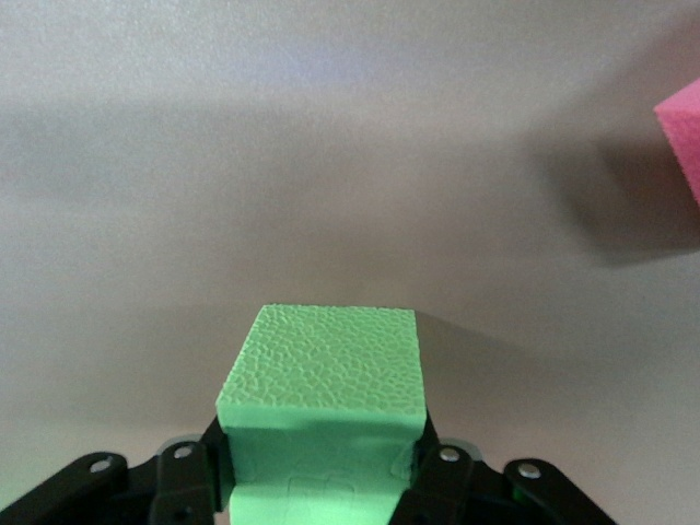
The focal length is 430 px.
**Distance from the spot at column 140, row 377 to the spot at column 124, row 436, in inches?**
1.6in.

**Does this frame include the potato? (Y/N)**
N.

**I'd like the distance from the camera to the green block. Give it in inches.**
5.2in.

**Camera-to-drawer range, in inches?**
I can't find the drawer in this picture.

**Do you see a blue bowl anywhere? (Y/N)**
N.

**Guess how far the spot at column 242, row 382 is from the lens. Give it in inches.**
5.0in.

